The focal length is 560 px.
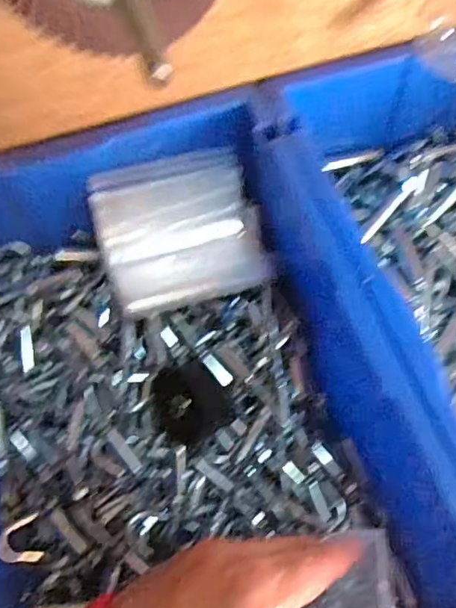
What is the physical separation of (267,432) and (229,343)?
78 mm

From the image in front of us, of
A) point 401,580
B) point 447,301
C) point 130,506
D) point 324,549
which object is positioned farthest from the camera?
point 447,301

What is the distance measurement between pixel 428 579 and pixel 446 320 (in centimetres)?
19.7

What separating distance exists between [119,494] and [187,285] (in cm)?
16.4

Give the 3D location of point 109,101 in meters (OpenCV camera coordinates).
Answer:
(-0.074, -0.127, 0.377)

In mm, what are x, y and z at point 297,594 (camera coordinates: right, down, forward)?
(28, 118, 215)

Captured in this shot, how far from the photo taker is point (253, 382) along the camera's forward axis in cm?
40.7

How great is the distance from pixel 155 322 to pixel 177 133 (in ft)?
0.452

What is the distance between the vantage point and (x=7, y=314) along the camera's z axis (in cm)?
41.5

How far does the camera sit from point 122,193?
1.375 ft

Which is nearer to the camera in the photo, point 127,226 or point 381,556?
point 381,556

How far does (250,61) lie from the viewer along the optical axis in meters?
0.390

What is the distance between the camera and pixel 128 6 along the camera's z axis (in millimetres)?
261

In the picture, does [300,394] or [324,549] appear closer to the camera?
[324,549]

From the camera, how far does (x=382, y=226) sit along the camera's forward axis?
45.1 centimetres

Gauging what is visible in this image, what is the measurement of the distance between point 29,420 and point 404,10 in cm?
38.4

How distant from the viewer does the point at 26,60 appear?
1.135ft

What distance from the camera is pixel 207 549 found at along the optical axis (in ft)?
0.741

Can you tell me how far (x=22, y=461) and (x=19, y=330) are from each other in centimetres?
9.3

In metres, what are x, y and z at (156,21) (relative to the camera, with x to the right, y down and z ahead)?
(-0.031, -0.126, 0.268)

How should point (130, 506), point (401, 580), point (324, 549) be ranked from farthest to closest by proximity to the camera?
point (130, 506), point (401, 580), point (324, 549)

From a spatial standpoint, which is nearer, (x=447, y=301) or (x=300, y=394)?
(x=300, y=394)

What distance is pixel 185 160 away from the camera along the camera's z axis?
0.428 m
